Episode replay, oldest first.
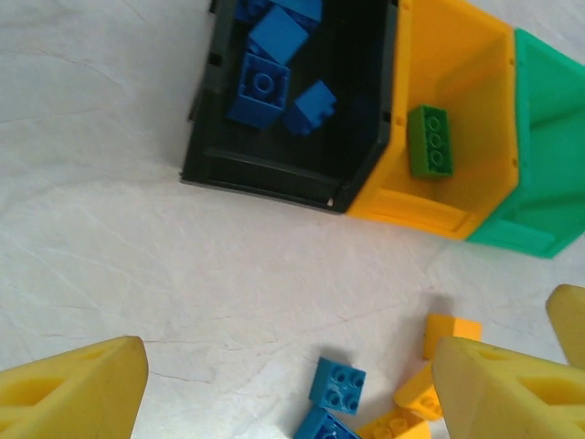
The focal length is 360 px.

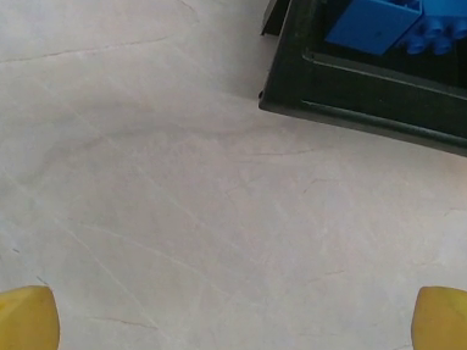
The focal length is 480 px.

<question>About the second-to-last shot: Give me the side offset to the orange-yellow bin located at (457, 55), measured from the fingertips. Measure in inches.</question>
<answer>6.1 inches right</answer>
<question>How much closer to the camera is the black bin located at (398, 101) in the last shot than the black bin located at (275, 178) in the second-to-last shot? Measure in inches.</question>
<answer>1.6 inches</answer>
